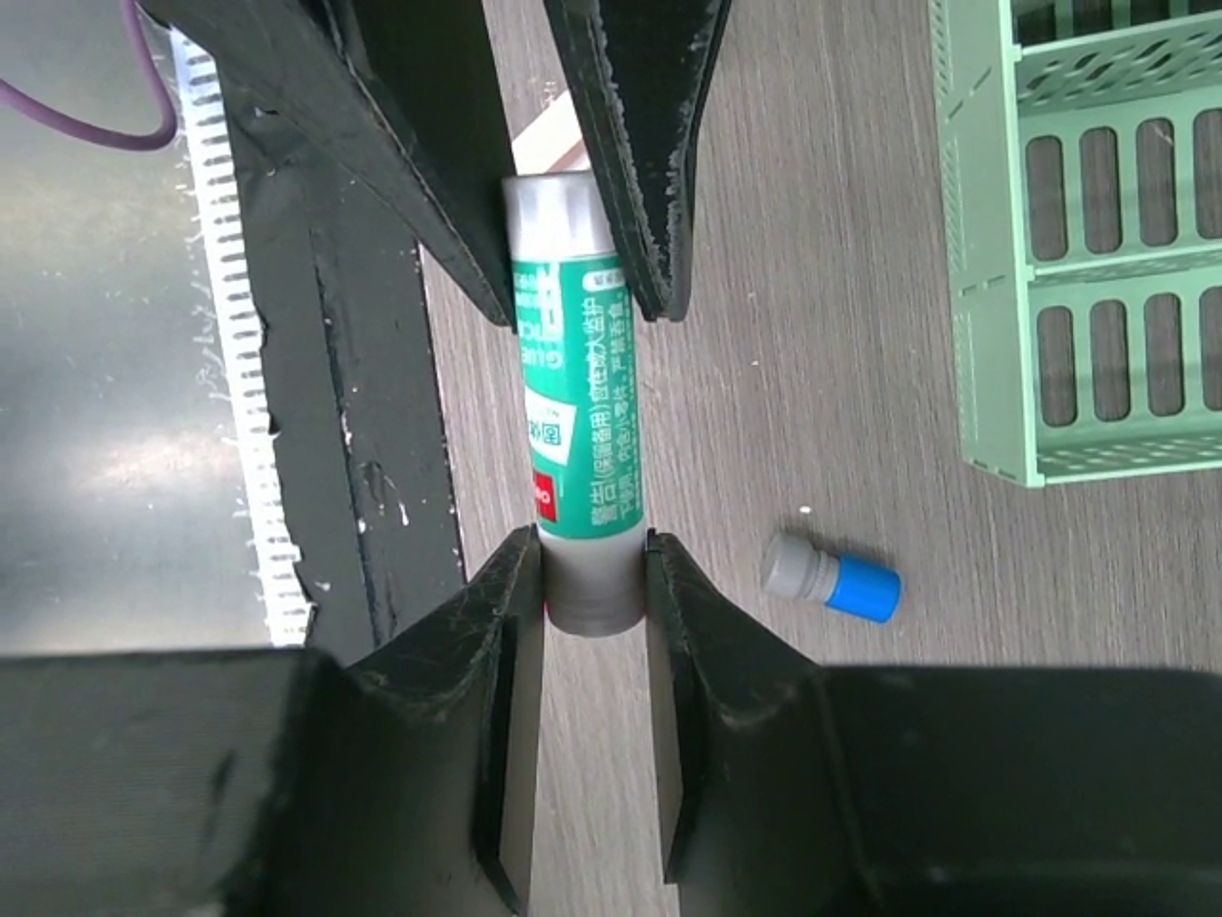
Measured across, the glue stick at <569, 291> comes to 0.018 m.
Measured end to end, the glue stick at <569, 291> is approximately 0.080 m.
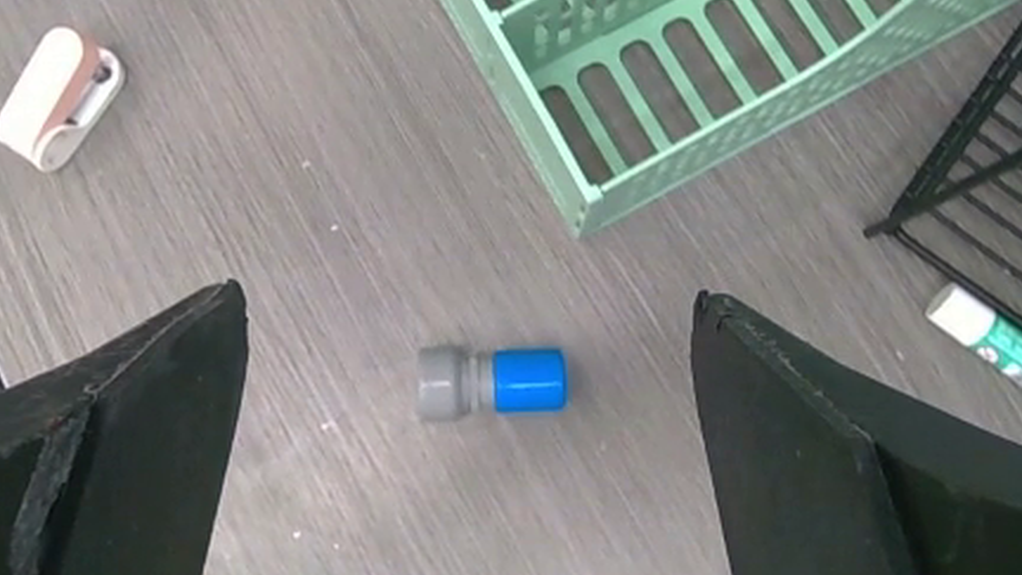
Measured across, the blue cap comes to 0.030 m.
